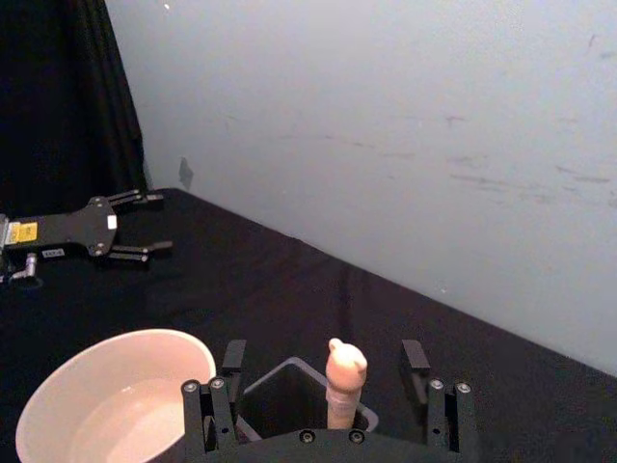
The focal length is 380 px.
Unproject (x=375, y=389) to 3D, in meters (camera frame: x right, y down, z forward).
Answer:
(0.068, 0.154, 0.369)

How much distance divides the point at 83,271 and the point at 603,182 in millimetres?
645

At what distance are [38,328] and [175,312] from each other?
6.25 inches

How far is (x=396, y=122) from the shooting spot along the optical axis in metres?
0.43

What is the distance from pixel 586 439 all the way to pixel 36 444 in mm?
414

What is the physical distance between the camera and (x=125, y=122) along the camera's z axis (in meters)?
0.93

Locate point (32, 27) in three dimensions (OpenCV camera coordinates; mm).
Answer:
(-577, -430, 793)

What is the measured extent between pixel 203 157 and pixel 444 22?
541mm

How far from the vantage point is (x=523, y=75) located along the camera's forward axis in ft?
1.08

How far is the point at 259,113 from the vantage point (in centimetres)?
60.3

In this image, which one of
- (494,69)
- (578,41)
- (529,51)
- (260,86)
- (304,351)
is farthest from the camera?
(260,86)

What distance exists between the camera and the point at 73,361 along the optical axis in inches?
11.90

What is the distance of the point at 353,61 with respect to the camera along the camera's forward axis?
44.8cm

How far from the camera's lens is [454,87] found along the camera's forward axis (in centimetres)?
37.6

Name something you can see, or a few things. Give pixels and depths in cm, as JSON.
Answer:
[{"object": "yellow label", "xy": [22, 231], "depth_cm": 36.2}]

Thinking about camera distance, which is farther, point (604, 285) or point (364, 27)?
point (364, 27)

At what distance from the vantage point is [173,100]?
2.580 feet

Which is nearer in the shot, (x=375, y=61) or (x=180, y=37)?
(x=375, y=61)
